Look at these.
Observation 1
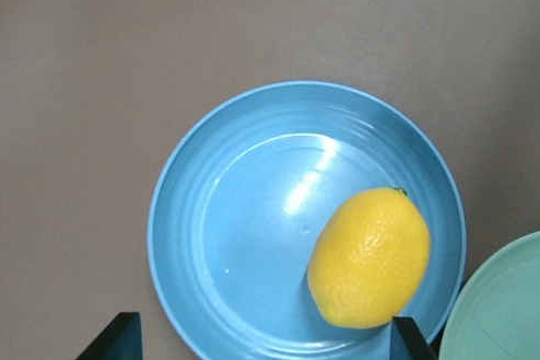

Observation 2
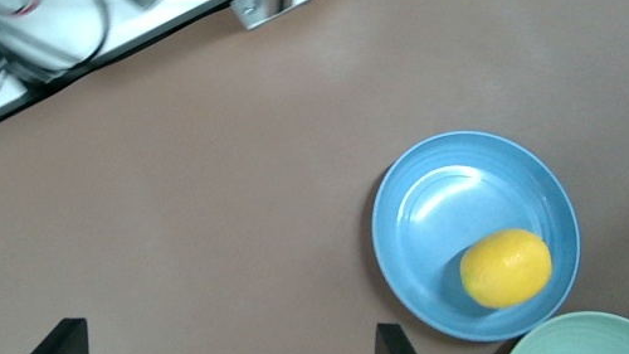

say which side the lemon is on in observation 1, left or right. right
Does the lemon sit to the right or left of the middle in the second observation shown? right
